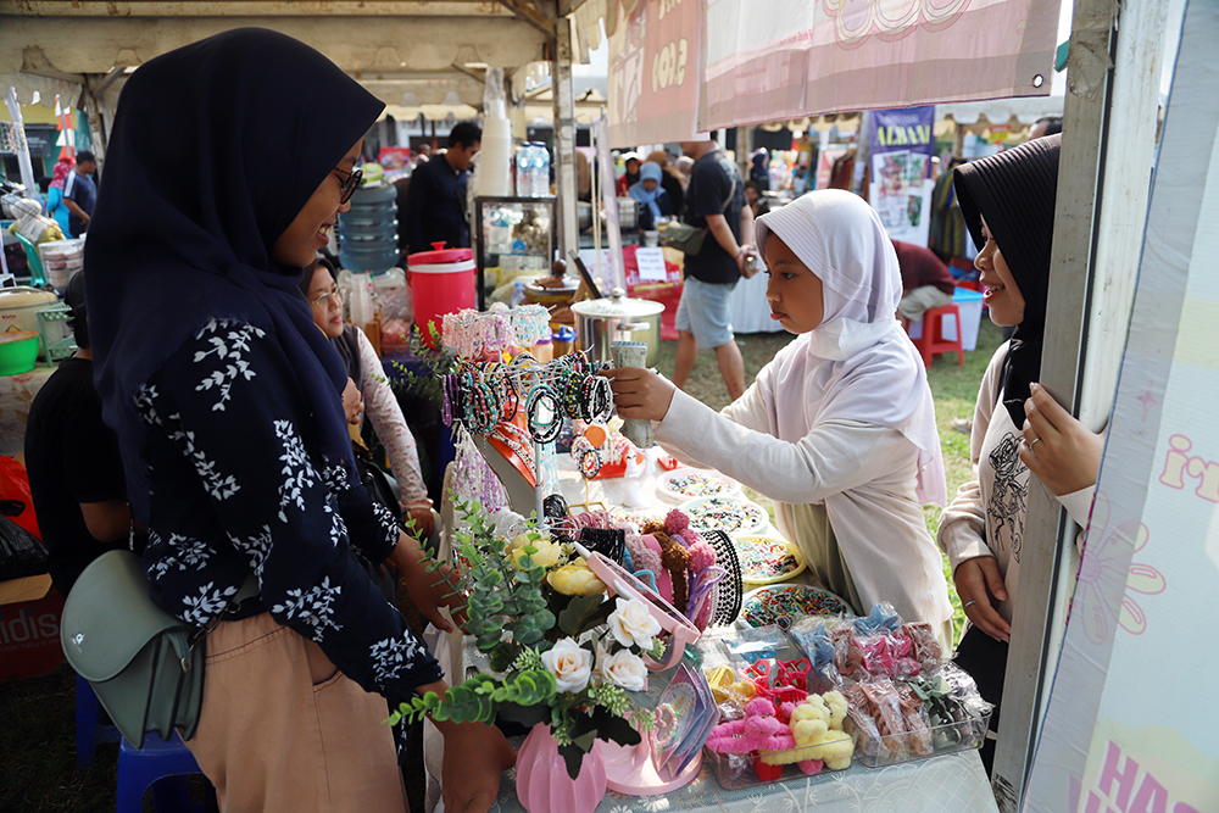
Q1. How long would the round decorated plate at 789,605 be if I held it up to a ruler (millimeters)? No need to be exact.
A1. 177 millimeters or so.

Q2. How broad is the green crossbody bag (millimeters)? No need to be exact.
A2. Best guess: 220 millimeters.

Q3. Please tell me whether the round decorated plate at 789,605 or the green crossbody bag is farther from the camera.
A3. The round decorated plate is deeper.

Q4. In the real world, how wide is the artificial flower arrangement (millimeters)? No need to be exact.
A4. Probably around 288 millimeters.

